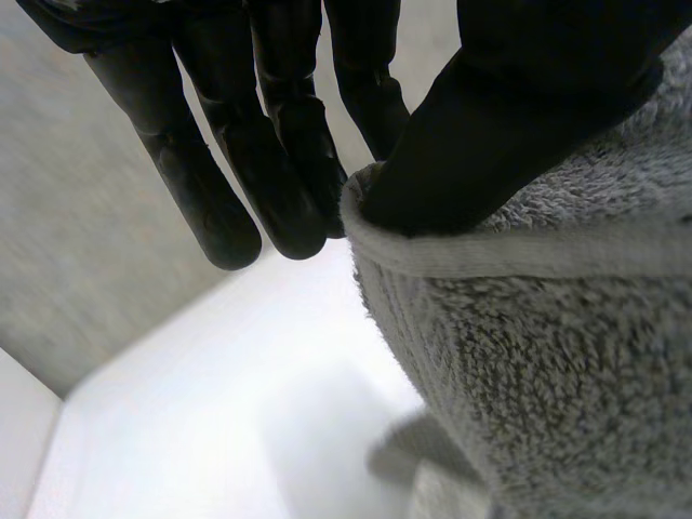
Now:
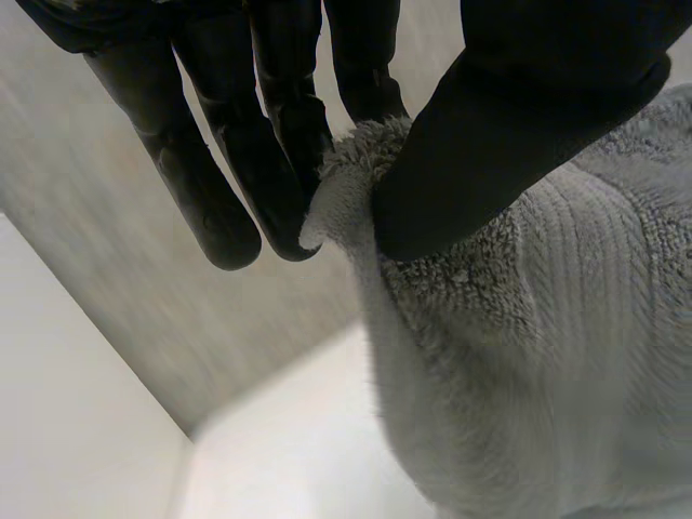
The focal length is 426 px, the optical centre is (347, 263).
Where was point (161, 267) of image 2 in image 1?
[8, 219]
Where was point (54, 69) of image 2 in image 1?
out of view
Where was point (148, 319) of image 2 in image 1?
out of view
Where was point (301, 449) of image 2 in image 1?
[170, 389]
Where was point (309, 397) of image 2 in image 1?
[184, 342]
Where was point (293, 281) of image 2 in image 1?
[165, 231]
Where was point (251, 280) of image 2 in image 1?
[118, 231]
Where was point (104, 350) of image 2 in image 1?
out of view
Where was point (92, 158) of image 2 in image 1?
out of view
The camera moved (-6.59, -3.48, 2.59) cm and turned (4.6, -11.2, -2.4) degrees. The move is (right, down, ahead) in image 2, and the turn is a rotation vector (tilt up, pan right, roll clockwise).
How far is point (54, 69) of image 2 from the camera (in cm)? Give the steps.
Same point in image 1: out of view, so can't triangulate
Depth: about 57.8 cm
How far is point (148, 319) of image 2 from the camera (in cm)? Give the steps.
Same point in image 1: out of view, so can't triangulate
Depth: about 66.9 cm
